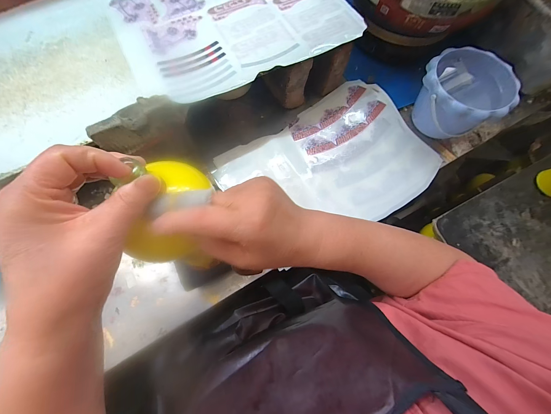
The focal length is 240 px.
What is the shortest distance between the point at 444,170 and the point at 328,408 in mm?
1027

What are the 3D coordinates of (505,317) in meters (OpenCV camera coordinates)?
(0.193, 0.092, 0.201)

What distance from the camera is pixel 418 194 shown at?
0.482 m

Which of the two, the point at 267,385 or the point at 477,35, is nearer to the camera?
the point at 267,385

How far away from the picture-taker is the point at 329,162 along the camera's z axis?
0.495 metres

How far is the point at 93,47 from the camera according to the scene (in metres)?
0.422

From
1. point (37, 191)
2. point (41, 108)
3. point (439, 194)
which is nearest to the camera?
point (37, 191)

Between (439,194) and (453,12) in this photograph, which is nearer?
(453,12)

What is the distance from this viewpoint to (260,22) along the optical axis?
17.19 inches

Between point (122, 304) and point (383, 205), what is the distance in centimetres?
50.1

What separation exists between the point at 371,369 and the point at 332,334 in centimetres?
4.8

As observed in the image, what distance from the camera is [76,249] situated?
0.502 feet

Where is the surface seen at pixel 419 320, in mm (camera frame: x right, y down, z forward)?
(142, 111, 236)

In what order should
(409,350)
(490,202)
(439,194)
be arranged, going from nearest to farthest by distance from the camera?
(409,350)
(490,202)
(439,194)

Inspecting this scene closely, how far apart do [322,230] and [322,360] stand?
11.9cm

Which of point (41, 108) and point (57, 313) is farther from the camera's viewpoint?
point (41, 108)

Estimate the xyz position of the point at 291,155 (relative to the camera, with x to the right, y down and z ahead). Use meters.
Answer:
(0.035, -0.107, 0.497)

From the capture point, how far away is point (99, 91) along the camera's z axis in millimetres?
390

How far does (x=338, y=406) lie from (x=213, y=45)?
0.521 meters

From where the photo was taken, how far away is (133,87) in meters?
0.391

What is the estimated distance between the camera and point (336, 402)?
19.0 centimetres

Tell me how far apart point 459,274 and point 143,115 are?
1.474 feet

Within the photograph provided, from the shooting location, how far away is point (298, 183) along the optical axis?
1.568ft
